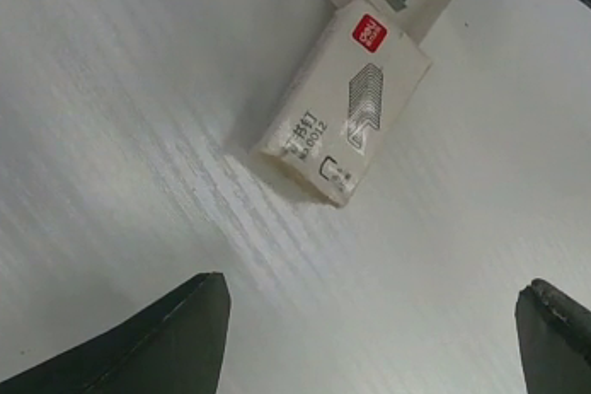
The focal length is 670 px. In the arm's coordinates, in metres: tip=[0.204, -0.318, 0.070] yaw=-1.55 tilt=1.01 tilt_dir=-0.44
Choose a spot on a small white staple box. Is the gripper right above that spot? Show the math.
Small white staple box: pixel (350, 91)
Where the gripper would land: (263, 276)
Gap right in the image ≈ 0.019 m
Gap up in the image ≈ 0.053 m
Image right, in the arm's axes = (cos(yaw), sin(yaw)) = (cos(-1.55), sin(-1.55)) = (0.021, -1.000)
Image up, in the arm's axes = (-sin(yaw), cos(yaw)) = (1.000, 0.021)
Move = gap right · image right + gap up · image up = 0.019 · (0.021, -1.000) + 0.053 · (1.000, 0.021) = (0.053, -0.018) m
New position = tip + move = (0.204, -0.318) + (0.053, -0.018) = (0.257, -0.336) m
Distance to move = √(0.053² + (-0.018)²) = 0.056 m
Lined up (within 0.02 m)? 0.056 ≥ 0.02, so no
